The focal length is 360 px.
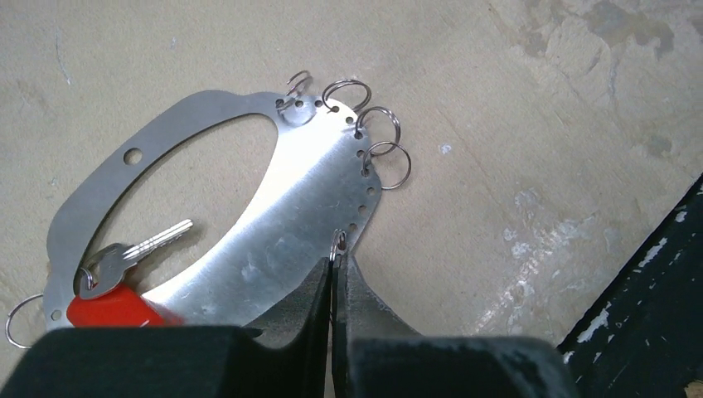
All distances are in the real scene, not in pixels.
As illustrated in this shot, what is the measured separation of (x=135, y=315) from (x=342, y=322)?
0.343 feet

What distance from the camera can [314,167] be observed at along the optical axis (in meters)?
0.170

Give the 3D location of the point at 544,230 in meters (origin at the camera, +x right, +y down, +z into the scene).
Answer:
(0.088, 0.014, 0.166)

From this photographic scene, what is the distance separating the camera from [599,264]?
0.163 meters

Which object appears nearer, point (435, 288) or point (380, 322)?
point (380, 322)

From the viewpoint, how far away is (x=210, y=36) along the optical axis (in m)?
0.190

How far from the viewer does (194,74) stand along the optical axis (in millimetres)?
184

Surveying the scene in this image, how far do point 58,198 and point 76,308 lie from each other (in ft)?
0.186

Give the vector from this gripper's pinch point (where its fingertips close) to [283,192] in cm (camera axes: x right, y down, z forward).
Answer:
(-2.6, -2.8, 1.9)

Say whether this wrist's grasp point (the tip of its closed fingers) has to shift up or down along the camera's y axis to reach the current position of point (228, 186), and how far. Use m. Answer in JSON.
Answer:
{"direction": "up", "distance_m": 0.031}

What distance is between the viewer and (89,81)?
182mm

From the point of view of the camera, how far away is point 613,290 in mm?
160

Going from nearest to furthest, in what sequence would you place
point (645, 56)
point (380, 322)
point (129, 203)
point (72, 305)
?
point (380, 322) → point (72, 305) → point (129, 203) → point (645, 56)

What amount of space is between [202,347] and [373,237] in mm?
133

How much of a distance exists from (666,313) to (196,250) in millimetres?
210

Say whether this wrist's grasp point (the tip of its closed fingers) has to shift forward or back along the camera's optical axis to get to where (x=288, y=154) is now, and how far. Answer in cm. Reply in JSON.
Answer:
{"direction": "forward", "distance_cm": 2.4}

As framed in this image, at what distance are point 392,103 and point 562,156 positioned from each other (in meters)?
0.088

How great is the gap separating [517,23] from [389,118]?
0.303 ft

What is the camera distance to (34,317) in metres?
0.153

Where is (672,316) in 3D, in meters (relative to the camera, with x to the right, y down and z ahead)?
(0.138, 0.050, 0.155)

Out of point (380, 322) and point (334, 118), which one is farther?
point (334, 118)

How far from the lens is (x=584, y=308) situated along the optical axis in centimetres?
15.8

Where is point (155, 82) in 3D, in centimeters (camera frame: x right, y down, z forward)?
(-10.3, -6.1, 18.3)

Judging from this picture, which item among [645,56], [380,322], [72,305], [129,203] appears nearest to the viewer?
[380,322]

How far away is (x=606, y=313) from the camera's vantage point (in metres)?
0.155

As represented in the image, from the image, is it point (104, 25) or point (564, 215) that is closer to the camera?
point (564, 215)

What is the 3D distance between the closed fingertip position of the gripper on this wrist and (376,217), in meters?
0.030
